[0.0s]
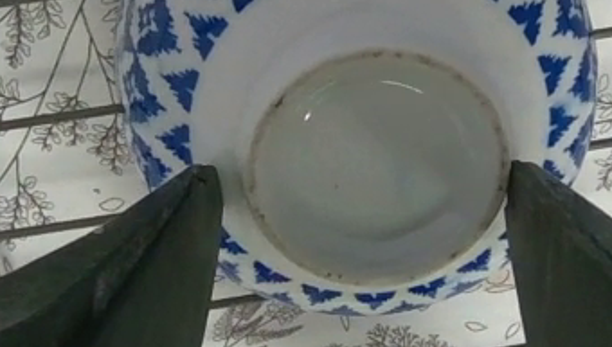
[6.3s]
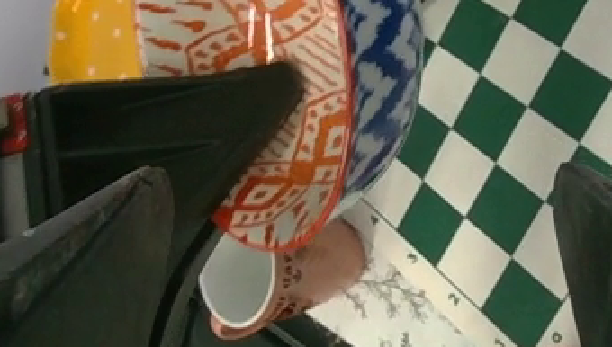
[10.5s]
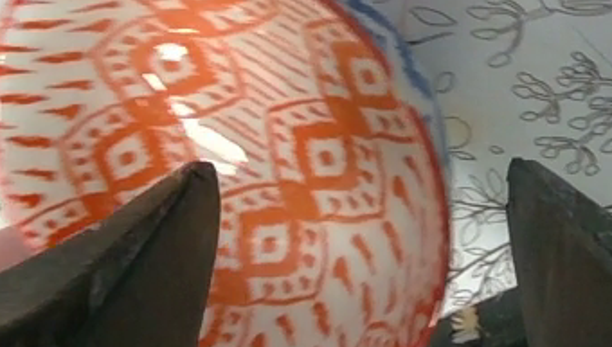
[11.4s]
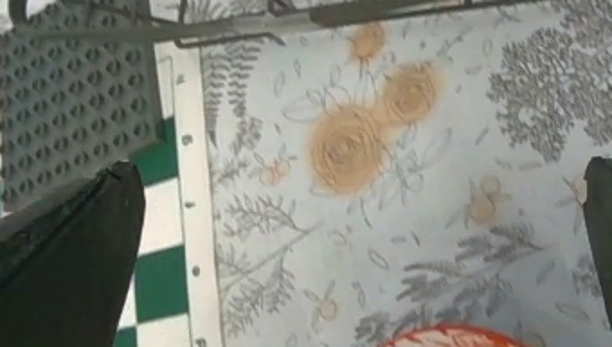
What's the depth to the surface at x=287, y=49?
16.5 inches, roughly.

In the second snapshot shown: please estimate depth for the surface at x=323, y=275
18.5 inches, roughly.

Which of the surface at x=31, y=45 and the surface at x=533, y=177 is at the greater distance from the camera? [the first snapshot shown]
I think the surface at x=31, y=45.

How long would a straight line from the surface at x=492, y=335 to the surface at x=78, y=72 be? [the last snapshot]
My estimate is 12.6 inches.

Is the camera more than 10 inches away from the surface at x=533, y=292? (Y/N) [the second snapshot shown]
Y.

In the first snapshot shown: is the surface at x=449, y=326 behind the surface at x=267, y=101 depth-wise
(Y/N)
Y.

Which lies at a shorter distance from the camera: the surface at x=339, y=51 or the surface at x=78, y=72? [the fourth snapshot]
Closer: the surface at x=339, y=51

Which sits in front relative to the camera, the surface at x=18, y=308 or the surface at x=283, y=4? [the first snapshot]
The surface at x=18, y=308 is in front.

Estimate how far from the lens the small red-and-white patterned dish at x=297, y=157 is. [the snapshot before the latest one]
8.5 inches, roughly.

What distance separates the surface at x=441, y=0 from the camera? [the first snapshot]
The depth is 5.4 inches.

